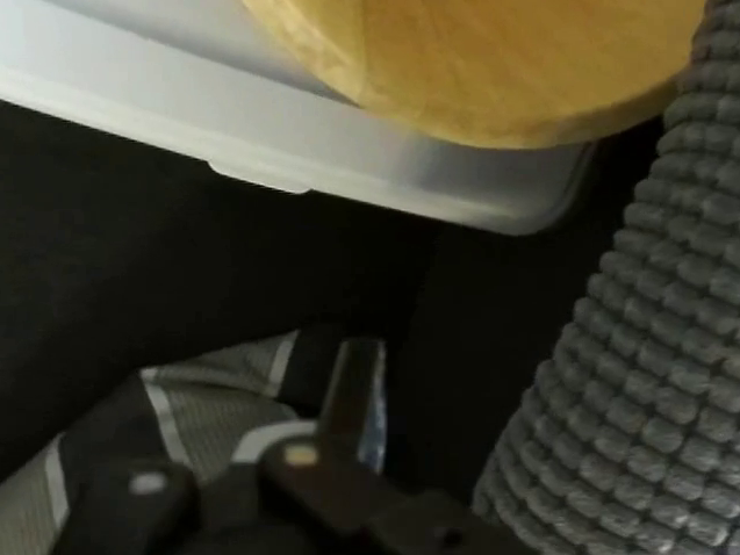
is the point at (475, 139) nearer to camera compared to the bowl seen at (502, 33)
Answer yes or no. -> yes
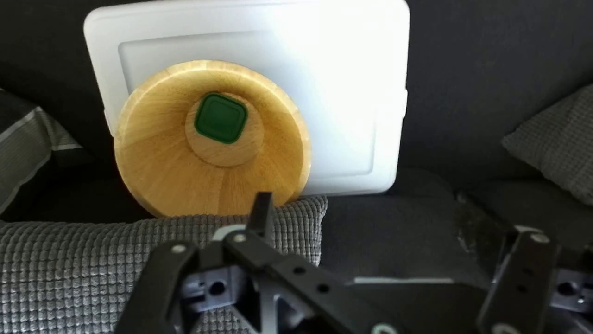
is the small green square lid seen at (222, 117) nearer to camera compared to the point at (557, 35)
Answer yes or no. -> yes
